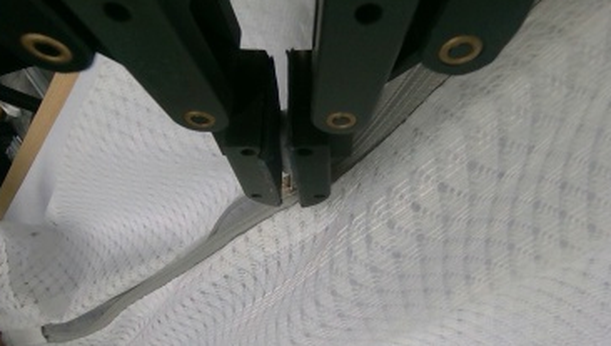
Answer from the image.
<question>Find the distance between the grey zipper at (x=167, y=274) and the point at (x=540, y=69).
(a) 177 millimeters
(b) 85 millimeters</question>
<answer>a</answer>
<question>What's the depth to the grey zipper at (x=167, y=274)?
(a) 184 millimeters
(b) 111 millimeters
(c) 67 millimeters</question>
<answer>a</answer>
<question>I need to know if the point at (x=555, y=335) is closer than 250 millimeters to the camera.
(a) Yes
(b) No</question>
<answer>a</answer>
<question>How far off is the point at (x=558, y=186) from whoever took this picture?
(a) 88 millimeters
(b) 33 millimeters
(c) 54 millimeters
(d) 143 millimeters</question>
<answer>a</answer>
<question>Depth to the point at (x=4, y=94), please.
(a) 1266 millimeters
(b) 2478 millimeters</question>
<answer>a</answer>
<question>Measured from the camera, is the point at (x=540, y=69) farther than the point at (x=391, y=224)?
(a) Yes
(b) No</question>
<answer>b</answer>
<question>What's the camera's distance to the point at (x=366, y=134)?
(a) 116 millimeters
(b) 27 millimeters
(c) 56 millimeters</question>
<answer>a</answer>
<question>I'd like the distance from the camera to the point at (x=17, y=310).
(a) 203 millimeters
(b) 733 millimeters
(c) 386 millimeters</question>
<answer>a</answer>
